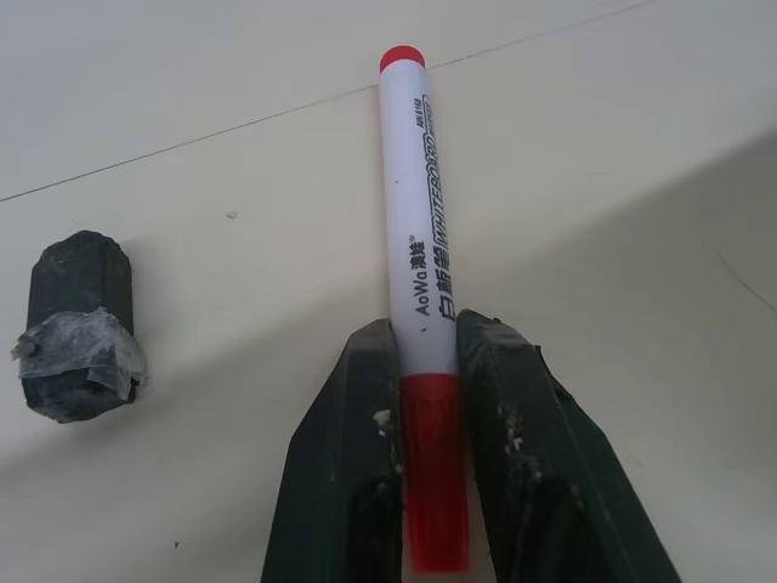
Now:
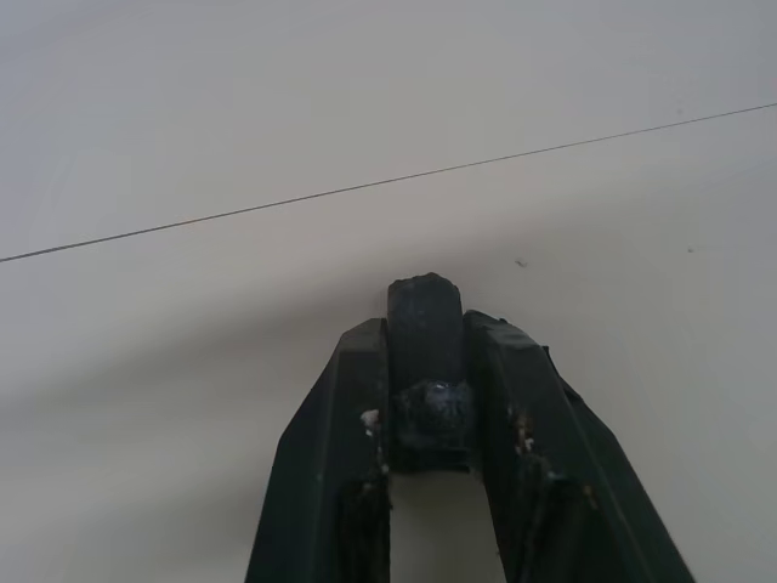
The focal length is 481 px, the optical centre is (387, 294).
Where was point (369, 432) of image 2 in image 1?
on the gripper
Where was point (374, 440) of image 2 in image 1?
on the gripper
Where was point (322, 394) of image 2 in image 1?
on the gripper
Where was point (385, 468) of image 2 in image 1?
on the gripper
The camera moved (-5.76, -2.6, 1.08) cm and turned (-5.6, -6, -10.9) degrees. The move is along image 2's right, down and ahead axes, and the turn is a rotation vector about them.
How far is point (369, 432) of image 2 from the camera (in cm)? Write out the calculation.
In image 1: it moves with the camera, so can't triangulate
Depth ≈ 6.3 cm
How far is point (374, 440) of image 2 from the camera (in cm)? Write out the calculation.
In image 1: it moves with the camera, so can't triangulate
Depth ≈ 6.2 cm
